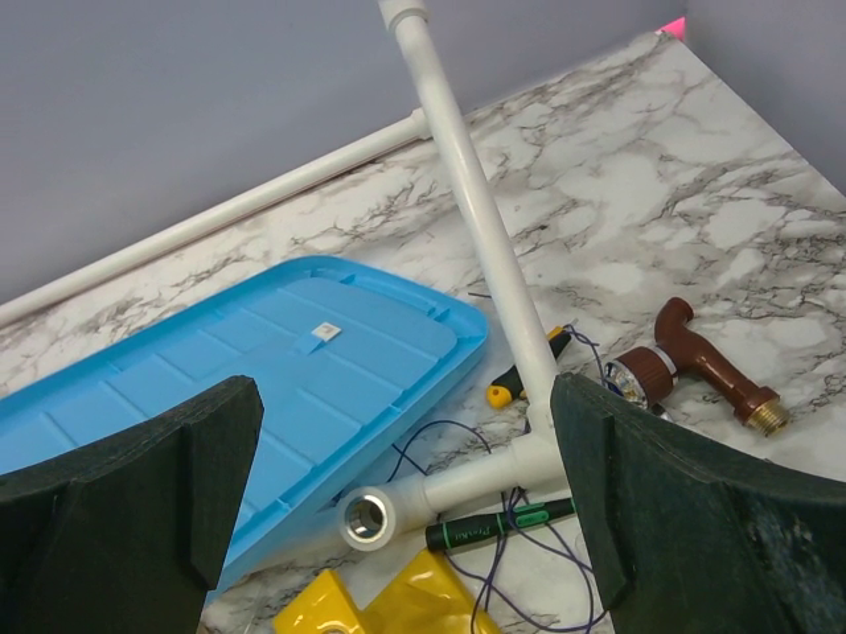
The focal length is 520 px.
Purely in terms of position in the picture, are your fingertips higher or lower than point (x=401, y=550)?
higher
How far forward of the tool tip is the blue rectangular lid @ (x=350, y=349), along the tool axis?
16.0 centimeters
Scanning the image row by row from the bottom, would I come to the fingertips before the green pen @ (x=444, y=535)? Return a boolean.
false
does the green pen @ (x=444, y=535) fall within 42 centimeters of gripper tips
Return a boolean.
true
